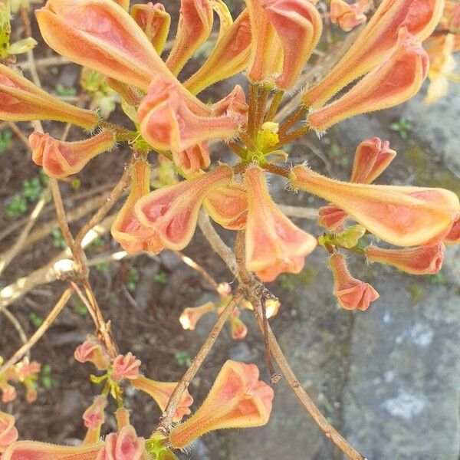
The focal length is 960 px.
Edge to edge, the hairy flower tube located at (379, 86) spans 1.0 centimeters.
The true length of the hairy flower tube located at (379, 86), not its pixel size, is 3.2 centimeters.
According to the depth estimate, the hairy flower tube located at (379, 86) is 23.0 centimeters from the camera.
